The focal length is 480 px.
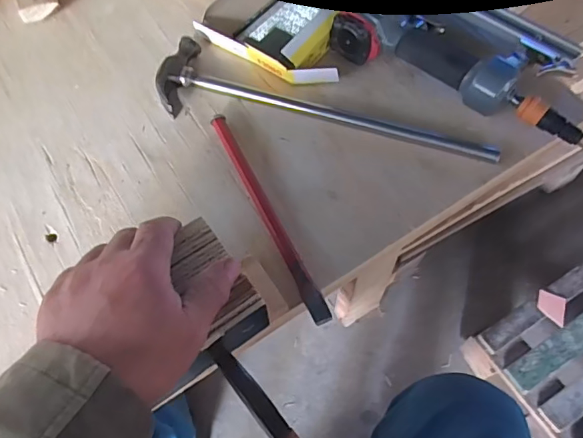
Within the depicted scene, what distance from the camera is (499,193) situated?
1009 mm

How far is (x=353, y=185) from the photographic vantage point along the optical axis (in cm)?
47.5

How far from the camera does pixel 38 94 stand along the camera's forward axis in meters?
0.550

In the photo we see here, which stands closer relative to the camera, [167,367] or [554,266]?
[167,367]

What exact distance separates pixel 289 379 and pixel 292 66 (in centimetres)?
69.4

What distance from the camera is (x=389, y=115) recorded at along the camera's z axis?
20.18 inches

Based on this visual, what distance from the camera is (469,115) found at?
507 millimetres

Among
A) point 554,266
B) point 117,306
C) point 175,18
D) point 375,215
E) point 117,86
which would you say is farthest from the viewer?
point 554,266

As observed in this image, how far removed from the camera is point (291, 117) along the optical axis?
517 millimetres

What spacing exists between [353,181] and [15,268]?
329 mm

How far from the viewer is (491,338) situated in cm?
89.5

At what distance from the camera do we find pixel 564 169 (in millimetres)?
1059

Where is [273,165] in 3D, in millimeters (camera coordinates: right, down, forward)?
(-19, -54, 482)

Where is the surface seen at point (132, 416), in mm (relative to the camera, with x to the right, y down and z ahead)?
(-89, 110, 268)

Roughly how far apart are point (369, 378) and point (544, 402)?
1.051 feet

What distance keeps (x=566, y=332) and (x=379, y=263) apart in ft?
1.241

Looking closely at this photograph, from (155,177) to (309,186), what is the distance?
157 millimetres

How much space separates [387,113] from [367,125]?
2.6 centimetres

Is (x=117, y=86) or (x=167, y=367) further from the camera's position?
(x=117, y=86)

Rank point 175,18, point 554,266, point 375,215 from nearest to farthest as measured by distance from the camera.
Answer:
point 375,215
point 175,18
point 554,266

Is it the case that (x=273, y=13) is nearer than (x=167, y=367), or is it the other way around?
(x=167, y=367)

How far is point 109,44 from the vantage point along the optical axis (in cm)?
58.8

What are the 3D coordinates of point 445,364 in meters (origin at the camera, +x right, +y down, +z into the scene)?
(0.317, 0.299, 0.984)
